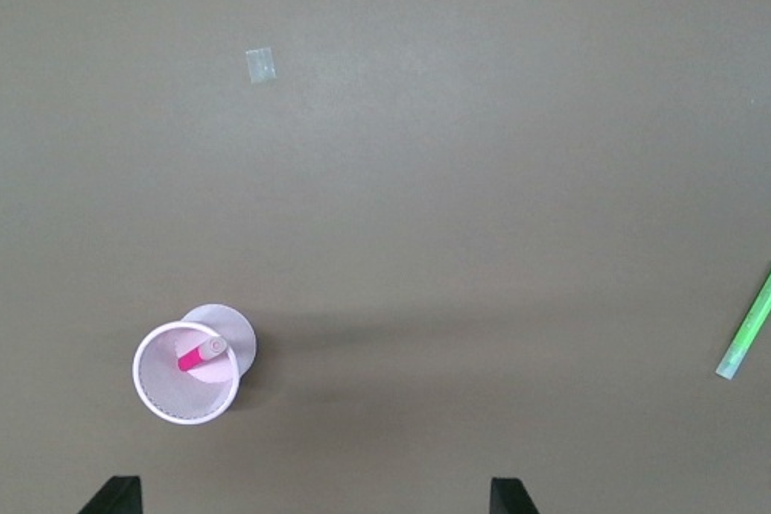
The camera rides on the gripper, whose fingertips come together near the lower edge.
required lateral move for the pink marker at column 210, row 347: left
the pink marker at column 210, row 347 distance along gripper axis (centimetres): 31.2
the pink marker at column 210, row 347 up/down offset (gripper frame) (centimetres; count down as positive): 3.1
